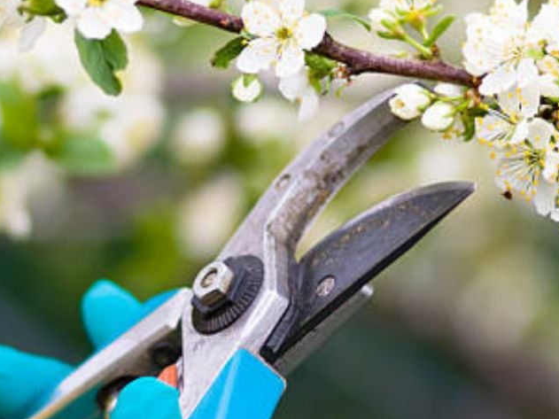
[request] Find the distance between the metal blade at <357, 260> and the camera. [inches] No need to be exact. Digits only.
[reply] 20
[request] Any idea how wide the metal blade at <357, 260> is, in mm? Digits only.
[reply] 17
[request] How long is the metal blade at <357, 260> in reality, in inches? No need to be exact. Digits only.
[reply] 3
